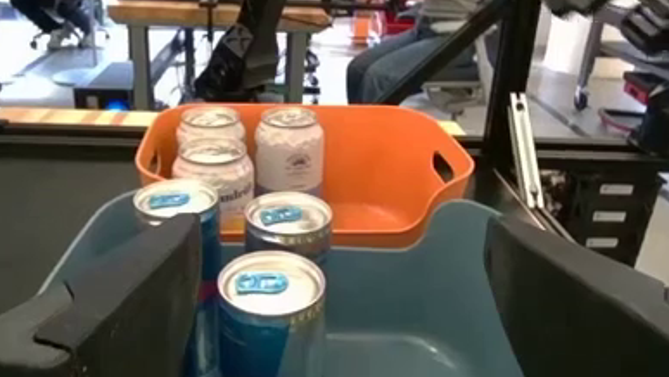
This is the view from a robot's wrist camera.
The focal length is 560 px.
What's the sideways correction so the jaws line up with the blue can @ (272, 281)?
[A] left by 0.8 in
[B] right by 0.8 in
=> A
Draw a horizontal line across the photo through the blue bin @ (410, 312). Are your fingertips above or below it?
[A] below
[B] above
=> B
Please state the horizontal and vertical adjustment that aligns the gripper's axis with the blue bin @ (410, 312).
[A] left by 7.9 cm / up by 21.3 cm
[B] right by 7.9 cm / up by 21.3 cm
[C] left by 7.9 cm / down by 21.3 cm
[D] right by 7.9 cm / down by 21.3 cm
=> D
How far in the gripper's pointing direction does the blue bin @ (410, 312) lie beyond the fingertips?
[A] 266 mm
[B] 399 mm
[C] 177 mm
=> A
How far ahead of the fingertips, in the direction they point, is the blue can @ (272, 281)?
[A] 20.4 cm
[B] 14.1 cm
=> B
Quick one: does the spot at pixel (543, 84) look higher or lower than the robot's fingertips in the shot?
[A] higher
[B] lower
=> A
